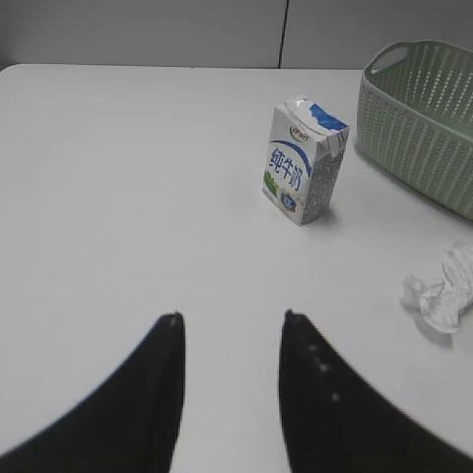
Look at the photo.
In the left-right direction, the paper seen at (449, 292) is displaced from the claw by 198 mm right.
For alignment with the basket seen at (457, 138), the direction of travel is right.
In the pointing direction, the distance still to close between the jaws and the basket is 345 mm.
